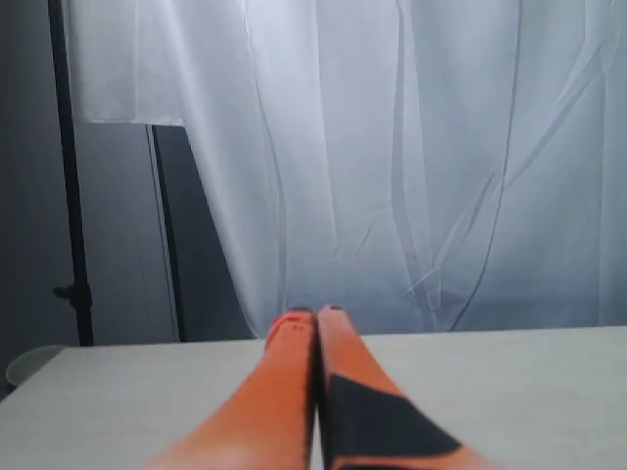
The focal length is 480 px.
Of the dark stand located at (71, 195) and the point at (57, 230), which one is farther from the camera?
the point at (57, 230)
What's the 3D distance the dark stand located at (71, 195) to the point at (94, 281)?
33.0 centimetres
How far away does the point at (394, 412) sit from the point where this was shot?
7.3 centimetres
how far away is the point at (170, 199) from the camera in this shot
99.3 centimetres
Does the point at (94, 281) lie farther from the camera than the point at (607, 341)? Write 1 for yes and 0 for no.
1
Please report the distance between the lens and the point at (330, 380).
8.4 centimetres
